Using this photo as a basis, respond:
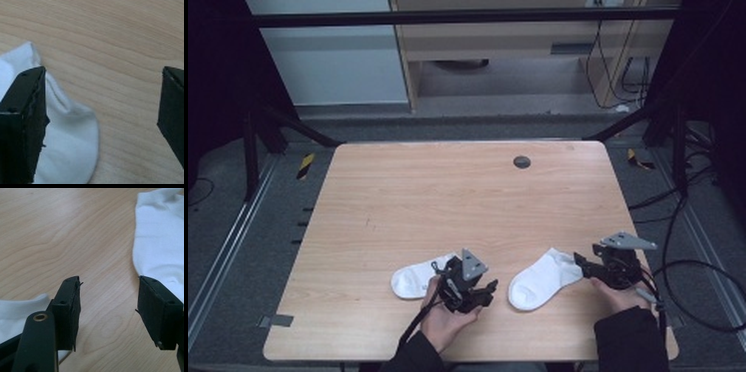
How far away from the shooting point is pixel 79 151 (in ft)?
0.46

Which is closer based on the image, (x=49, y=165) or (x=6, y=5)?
(x=49, y=165)

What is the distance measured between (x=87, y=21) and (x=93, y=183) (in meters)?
0.11

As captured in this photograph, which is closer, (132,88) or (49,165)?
(49,165)

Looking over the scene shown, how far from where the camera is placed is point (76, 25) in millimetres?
182

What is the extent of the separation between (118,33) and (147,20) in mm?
24

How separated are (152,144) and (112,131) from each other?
0.02m

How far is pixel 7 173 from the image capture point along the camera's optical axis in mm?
74

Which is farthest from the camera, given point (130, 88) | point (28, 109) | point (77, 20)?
point (77, 20)

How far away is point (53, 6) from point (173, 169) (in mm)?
133

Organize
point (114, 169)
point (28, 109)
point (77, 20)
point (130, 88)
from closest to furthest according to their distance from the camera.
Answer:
point (28, 109)
point (114, 169)
point (130, 88)
point (77, 20)

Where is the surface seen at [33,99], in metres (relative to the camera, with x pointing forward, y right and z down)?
(0.081, -0.018, 0.002)

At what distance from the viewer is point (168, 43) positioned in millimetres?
174

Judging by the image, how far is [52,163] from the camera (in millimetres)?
137

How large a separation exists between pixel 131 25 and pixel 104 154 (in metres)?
0.09

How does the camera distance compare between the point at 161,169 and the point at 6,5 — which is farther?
the point at 6,5

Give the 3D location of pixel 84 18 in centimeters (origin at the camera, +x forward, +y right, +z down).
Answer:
(18.5, -0.6, -5.2)

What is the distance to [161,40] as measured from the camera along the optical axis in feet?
0.58

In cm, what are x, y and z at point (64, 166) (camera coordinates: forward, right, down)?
(13.6, -1.4, 3.7)

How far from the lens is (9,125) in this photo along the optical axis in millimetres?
70

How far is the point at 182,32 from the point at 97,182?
0.11 metres

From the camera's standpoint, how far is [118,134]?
5.70 inches

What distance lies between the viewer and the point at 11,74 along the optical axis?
158mm
